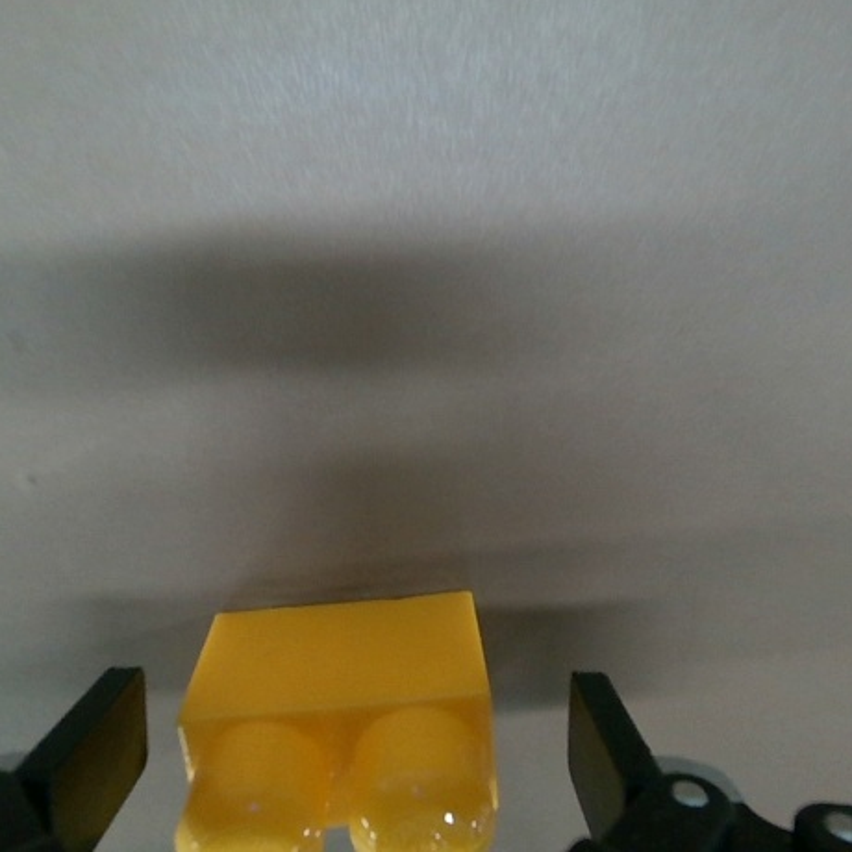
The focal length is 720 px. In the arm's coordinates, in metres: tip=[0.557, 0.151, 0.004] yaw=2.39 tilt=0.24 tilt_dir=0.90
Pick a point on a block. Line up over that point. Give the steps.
Block: at (336, 714)
Spot straight below the gripper: (360, 686)
Gap right in the image: about -0.003 m
Gap up in the image: about 0.011 m, ignoring height (the point only appears below the landing spot because of the viewpoint)
Image right, in the arm's axes = (cos(yaw), sin(yaw)) = (cos(2.39), sin(2.39)) = (-0.731, 0.683)
Image up, in the arm's axes = (-sin(yaw), cos(yaw)) = (-0.683, -0.731)
Move = gap right * image right + gap up * image up = -0.003 * (-0.731, 0.683) + 0.011 * (-0.683, -0.731) = (-0.005, -0.010) m
Goal = tip + move = (0.557, 0.151) + (-0.005, -0.010) = (0.552, 0.141) m
Distance to move = sqrt((-0.005)^2 + (-0.010)^2) = 0.011 m
Lined up to begin with (within 0.02 m)? 0.011 < 0.02, so yes
